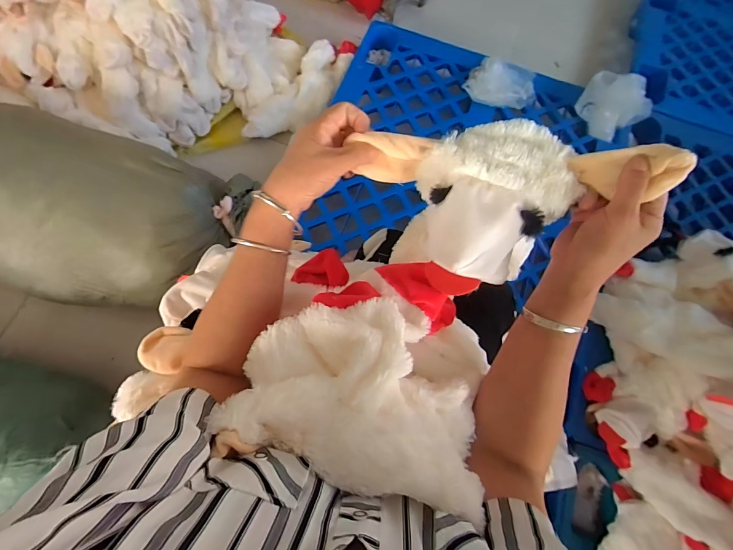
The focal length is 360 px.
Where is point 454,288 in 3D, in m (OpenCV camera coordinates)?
(0.098, 0.015, 0.401)

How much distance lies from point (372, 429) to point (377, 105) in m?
1.206

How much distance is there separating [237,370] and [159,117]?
1204 millimetres

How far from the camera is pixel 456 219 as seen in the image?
14.07 inches

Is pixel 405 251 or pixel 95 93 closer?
pixel 405 251

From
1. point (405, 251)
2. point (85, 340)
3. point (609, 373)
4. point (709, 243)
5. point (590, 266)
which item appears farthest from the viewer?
point (85, 340)

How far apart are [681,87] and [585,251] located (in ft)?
5.963

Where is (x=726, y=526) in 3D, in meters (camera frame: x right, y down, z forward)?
(0.723, 0.504, 0.722)

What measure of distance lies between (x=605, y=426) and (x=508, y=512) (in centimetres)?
76.1

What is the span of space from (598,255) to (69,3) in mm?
1516

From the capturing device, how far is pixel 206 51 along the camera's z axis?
1205 mm

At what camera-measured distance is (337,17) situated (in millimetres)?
1646

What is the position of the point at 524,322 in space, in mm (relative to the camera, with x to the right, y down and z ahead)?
(171, 51, 388)

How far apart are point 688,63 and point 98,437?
2363 mm

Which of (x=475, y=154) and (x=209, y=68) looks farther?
(x=209, y=68)

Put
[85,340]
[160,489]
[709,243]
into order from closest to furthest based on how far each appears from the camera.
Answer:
1. [160,489]
2. [709,243]
3. [85,340]

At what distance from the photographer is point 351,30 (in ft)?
5.471

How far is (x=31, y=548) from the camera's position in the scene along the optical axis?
17.2cm

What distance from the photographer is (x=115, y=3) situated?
103.4cm

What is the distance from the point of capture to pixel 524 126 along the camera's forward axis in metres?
0.362

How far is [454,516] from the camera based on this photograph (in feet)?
0.961

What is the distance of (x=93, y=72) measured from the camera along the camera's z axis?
1.116m

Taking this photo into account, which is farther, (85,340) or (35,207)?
(85,340)
